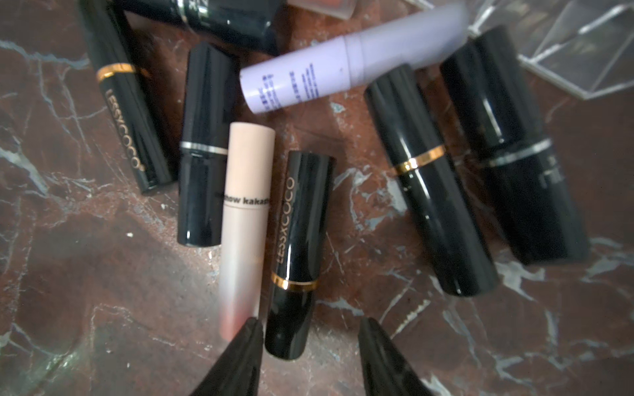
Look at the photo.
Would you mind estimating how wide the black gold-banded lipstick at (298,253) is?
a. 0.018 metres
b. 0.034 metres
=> a. 0.018 metres
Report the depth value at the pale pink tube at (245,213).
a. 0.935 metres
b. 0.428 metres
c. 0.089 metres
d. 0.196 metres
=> c. 0.089 metres
